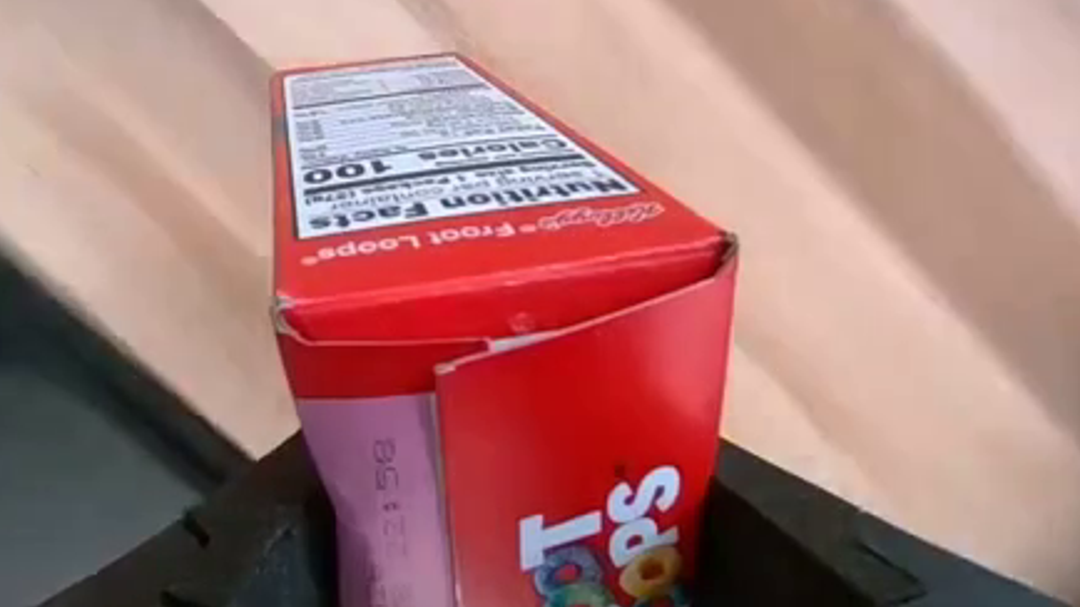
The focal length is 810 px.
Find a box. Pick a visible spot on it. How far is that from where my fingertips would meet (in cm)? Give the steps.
Where the fingertips would meet: at (505, 444), depth ~ 10.9 cm
Box: at (506, 284), depth ~ 6.7 cm
Forward = object depth - fingertip depth = 6.7 - 10.9 = -4.2 cm
Right of the fingertips ~ -0.4 cm
Down from the fingertips ~ -2.0 cm
Straight-line distance = sqrt(forward**2 + right**2 + down**2) = sqrt((-4.2)**2 + (-0.4)**2 + (-2.0)**2) = 4.7 cm
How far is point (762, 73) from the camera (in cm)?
22.9
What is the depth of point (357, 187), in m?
0.091
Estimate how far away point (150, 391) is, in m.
0.255
